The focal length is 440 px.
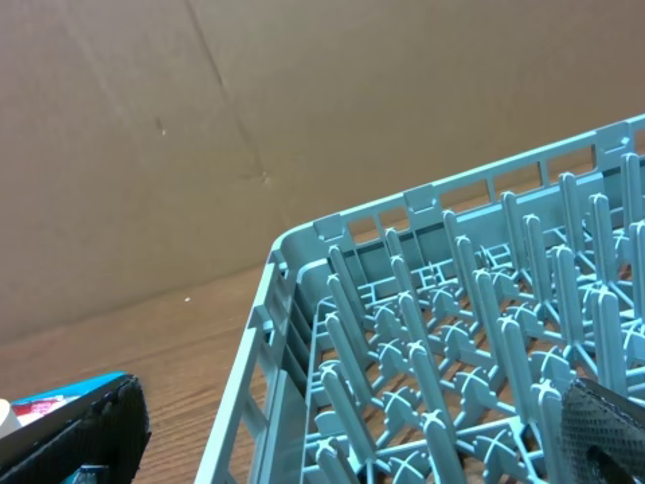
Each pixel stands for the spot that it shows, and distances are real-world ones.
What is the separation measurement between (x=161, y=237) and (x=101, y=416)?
1.996 feet

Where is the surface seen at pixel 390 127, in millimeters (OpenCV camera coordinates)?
(90, -150, 564)

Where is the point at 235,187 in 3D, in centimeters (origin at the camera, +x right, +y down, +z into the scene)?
(-11.9, -7.6, 61.5)

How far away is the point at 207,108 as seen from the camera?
1.865 feet

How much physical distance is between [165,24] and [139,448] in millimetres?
545

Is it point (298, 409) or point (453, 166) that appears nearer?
point (298, 409)

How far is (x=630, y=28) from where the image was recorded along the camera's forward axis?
49.4cm

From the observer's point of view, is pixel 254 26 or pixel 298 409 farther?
pixel 254 26

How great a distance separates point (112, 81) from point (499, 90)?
486 millimetres

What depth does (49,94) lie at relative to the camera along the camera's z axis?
572 mm

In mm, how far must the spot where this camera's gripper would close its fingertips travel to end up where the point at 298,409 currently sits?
237

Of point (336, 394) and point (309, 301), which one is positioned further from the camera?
point (309, 301)

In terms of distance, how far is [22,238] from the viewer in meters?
0.673

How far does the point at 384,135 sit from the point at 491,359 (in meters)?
0.344

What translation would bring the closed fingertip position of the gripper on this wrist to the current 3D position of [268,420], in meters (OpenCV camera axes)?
(-0.039, 0.074, 0.174)

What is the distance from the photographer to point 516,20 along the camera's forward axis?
1.637ft

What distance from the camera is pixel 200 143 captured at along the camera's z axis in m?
0.589

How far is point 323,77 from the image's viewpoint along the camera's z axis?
54.2cm

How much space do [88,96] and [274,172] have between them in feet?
0.824

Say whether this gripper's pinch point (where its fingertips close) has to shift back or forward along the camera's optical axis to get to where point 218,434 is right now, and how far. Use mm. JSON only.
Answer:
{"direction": "forward", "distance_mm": 128}

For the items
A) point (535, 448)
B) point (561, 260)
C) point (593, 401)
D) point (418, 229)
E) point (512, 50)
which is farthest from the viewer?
point (512, 50)

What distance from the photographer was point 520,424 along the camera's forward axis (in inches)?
9.83

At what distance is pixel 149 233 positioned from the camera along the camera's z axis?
2.150ft

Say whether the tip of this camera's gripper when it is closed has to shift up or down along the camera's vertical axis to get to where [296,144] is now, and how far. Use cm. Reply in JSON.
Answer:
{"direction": "up", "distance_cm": 16.4}

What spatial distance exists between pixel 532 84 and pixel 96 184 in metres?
0.599

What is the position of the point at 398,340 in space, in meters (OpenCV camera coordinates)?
(0.065, 0.084, 0.366)

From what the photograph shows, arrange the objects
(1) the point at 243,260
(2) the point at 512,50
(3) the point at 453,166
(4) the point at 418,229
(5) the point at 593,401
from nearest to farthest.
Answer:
(5) the point at 593,401 < (4) the point at 418,229 < (2) the point at 512,50 < (3) the point at 453,166 < (1) the point at 243,260
